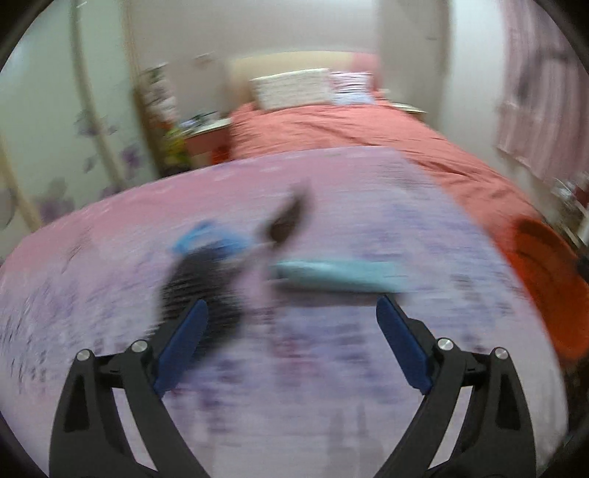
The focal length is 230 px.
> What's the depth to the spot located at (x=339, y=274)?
About 17.0 centimeters.
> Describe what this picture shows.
An open black gripper with blue pads is over a table with a purple-patterned cover and a few blurry small items on it, with a bed in the background.
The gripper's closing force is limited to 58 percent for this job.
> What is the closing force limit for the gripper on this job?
The closing force limit is 58 percent.
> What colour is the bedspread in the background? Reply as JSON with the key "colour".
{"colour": "orange-red"}
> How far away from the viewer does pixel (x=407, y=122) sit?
Maybe 137.9 centimeters.
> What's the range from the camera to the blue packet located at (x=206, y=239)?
20.8 centimeters from the camera.
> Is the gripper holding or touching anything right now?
No, the gripper's jaws are open and nothing is between them.
